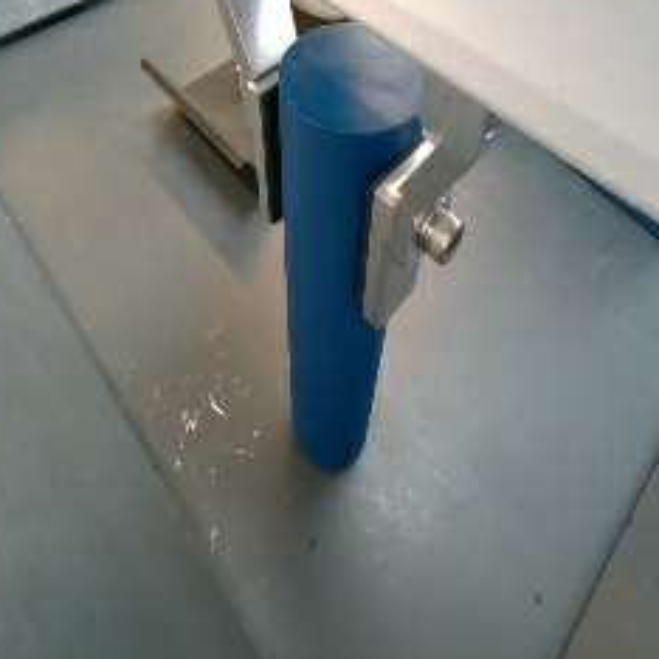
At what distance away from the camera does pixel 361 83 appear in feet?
0.383

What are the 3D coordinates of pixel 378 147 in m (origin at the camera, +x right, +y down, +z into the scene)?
(0.012, -0.034, 0.111)

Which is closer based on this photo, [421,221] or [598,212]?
[421,221]

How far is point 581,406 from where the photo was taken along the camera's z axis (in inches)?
9.78

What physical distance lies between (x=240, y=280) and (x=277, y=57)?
0.520ft

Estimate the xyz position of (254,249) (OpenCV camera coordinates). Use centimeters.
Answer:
(-4.9, -4.0, 28.9)

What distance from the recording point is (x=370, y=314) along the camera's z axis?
0.138m

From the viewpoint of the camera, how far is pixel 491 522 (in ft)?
0.715

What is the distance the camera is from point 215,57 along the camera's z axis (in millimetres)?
384

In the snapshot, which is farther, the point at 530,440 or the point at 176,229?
the point at 176,229

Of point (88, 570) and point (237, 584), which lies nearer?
point (88, 570)

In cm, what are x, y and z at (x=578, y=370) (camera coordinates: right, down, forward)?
(14.5, 1.8, 25.9)

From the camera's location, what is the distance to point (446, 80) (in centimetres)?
7.8

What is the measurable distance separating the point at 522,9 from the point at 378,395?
0.190m

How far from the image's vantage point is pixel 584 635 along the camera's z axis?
18.8 centimetres

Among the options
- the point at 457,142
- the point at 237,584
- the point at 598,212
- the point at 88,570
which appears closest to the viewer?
the point at 457,142

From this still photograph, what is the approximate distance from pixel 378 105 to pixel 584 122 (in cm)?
5.7

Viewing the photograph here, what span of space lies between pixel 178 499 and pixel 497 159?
0.945 ft

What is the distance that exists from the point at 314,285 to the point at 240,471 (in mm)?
110

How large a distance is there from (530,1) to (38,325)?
0.246 m

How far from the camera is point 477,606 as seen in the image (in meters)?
0.201

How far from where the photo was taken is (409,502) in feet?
0.723

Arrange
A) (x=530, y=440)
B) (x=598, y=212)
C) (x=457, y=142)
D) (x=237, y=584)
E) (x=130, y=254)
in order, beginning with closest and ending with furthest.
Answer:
(x=457, y=142) → (x=237, y=584) → (x=530, y=440) → (x=130, y=254) → (x=598, y=212)
